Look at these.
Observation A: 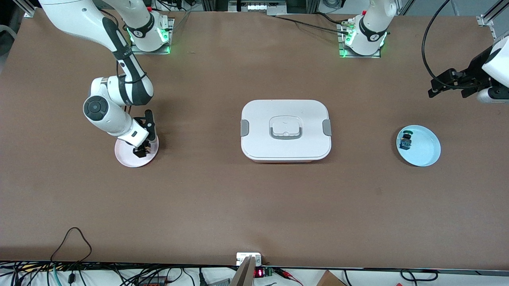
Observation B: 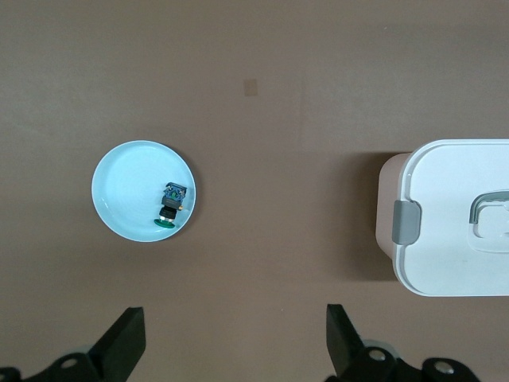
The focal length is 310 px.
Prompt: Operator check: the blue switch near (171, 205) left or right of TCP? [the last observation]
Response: left

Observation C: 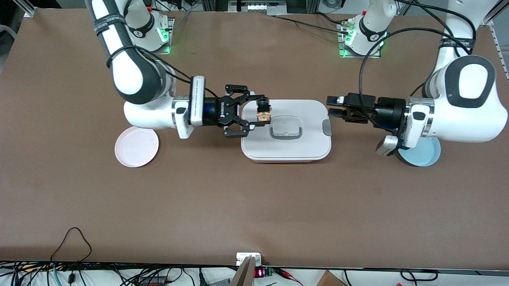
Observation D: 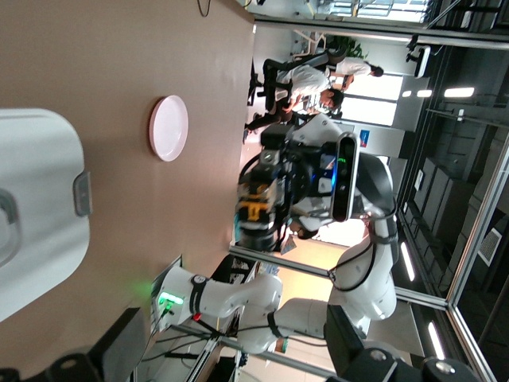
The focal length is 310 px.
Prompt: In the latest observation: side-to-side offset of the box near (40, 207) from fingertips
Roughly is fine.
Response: left: 25 centimeters

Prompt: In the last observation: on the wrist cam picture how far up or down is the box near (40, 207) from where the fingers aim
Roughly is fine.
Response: up: 3 centimeters

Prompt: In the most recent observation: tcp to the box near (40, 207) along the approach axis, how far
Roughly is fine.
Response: 21 centimeters

